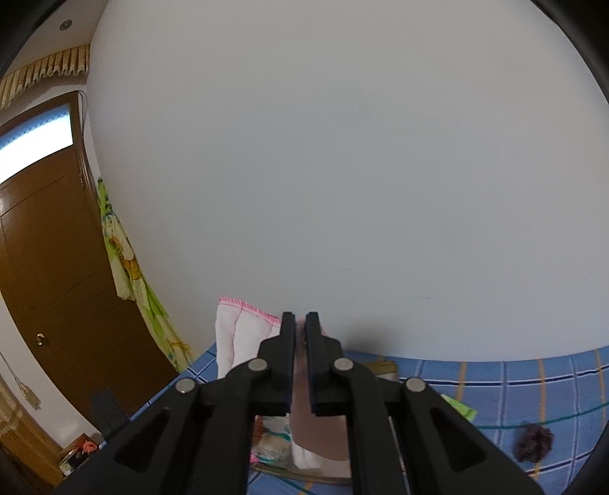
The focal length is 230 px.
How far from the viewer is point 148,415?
4.8cm

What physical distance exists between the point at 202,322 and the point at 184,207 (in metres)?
0.521

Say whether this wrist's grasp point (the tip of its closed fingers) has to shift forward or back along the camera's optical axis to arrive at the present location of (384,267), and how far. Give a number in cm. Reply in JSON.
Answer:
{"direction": "forward", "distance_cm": 18.2}

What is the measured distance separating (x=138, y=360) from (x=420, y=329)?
1.482m

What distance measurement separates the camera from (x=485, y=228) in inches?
8.02

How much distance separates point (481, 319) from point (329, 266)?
0.256 m

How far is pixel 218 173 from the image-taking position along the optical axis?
399 millimetres

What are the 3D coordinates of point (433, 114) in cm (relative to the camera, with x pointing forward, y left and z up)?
(17.8, -14.1, 15.2)

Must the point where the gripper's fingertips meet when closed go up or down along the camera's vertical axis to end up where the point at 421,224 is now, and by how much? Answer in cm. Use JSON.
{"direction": "up", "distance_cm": 7.8}

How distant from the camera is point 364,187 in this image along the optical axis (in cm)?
27.1

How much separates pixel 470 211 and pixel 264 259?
360 millimetres

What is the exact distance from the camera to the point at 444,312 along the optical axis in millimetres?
284

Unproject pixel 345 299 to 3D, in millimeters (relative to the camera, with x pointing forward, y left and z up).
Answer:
(382, -79, -68)

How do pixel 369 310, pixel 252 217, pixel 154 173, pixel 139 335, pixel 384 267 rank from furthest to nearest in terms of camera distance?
pixel 139 335
pixel 154 173
pixel 252 217
pixel 369 310
pixel 384 267

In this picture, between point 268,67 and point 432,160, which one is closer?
point 432,160

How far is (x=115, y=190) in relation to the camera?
0.877 meters

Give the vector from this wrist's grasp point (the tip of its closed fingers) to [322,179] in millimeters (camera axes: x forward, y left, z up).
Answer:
(169, -31, 143)

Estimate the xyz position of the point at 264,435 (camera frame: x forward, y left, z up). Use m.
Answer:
(0.292, 0.054, -0.282)

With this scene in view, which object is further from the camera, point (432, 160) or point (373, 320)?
point (373, 320)

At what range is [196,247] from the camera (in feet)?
1.914

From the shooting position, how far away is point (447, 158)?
7.70 inches

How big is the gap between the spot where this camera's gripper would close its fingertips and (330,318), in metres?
0.308

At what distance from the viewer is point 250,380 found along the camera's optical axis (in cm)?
6.9

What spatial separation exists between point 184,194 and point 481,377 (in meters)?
0.702

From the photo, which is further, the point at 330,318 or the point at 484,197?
the point at 330,318

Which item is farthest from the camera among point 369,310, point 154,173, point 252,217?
point 154,173

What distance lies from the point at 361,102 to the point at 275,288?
1.211ft
